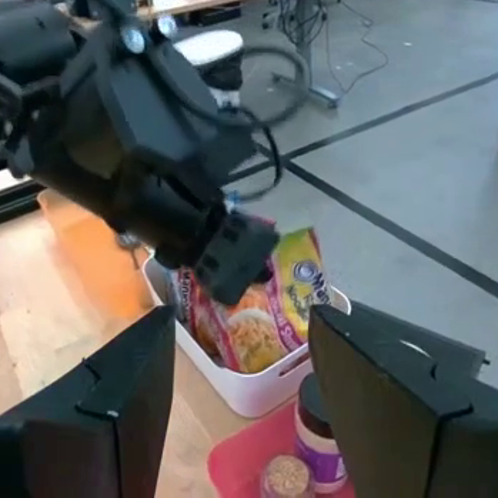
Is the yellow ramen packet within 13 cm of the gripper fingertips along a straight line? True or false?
false
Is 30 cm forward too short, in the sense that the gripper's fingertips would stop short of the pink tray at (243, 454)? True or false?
false
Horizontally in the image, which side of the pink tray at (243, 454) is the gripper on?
left
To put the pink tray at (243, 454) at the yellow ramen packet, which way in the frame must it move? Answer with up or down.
up
